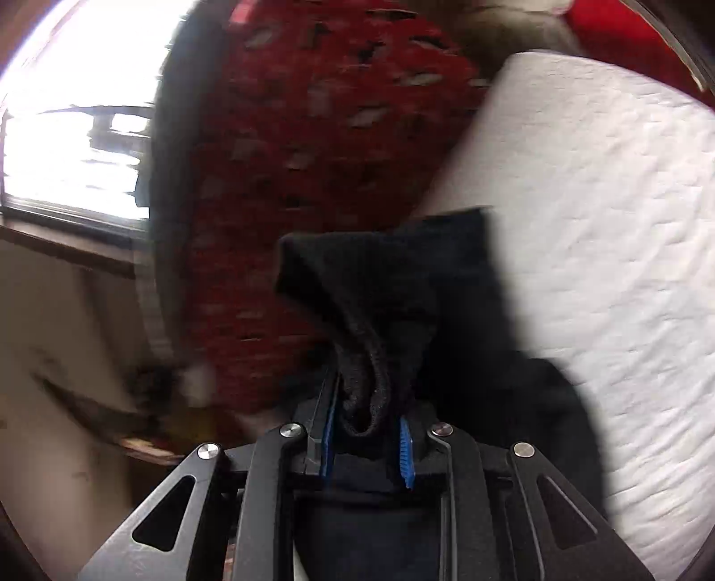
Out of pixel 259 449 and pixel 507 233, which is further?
pixel 507 233

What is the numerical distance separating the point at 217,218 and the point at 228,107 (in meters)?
0.157

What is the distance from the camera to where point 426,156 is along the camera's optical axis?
30.7 cm

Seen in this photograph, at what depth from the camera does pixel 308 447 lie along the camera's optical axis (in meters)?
0.069

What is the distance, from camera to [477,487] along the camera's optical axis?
0.050m

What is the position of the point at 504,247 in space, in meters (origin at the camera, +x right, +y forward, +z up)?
(0.116, 0.199, 0.044)

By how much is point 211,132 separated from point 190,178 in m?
0.071

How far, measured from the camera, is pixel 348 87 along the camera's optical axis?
240 millimetres

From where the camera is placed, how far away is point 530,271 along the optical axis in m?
0.173

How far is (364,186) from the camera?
1.090 feet

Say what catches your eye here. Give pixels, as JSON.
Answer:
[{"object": "bright window", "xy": [76, 134]}]

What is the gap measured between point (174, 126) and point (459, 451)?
0.404 meters

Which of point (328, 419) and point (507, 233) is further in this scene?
point (507, 233)

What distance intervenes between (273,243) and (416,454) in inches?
14.37

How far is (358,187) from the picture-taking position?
33.3 centimetres

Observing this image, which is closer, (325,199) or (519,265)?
(519,265)

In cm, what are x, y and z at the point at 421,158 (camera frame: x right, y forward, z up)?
(7.5, 30.9, 18.1)

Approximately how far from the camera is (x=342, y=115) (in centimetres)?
26.5
